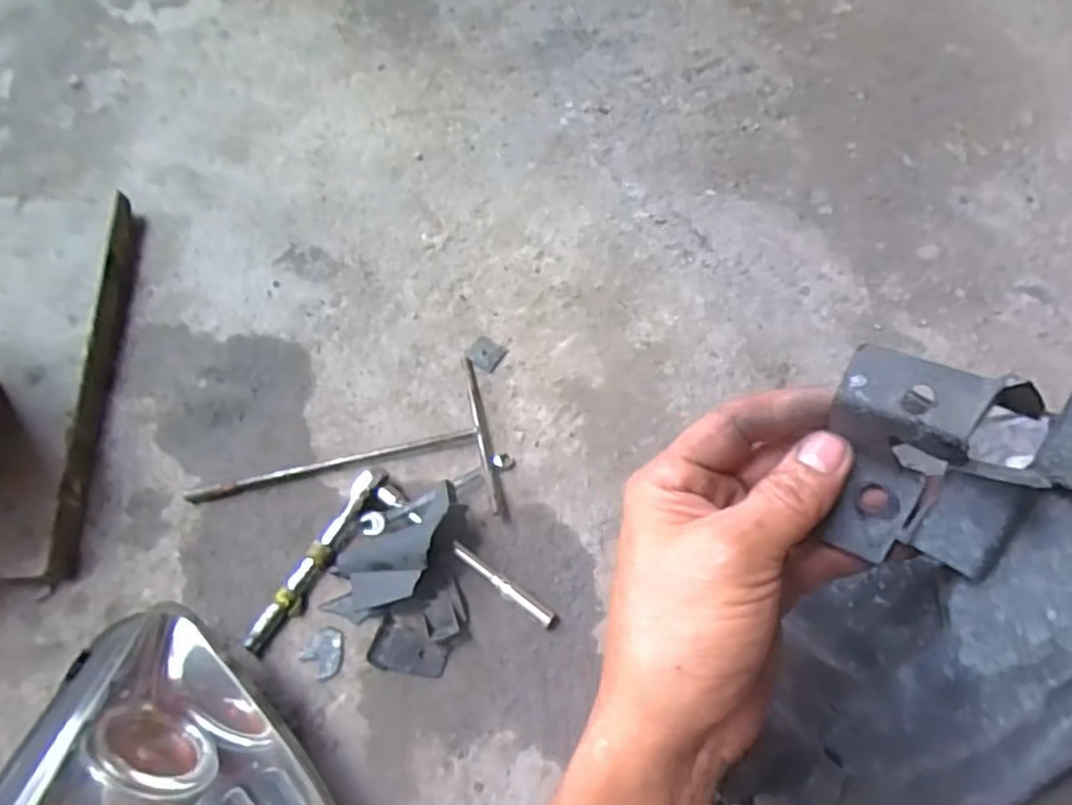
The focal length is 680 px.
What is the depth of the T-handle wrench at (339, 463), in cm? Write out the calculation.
Edges: (184, 496), (509, 510)
Actual size across the line of sight ≈ 32.2 cm
Apparent size = √((509 - 184)² + (510 - 496)²) = 325 px
Depth = focal length × actual size / apparent size = 680 × 32.2 / 325 = 67.4 cm
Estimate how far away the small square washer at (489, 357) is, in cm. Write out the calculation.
Edges: (472, 343), (499, 364)
Actual size across the line of sight ≈ 3.6 cm
Apparent size = √((499 - 472)² + (364 - 343)²) = 34 px
Depth = focal length × actual size / apparent size = 680 × 3.6 / 34 = 72.0 cm
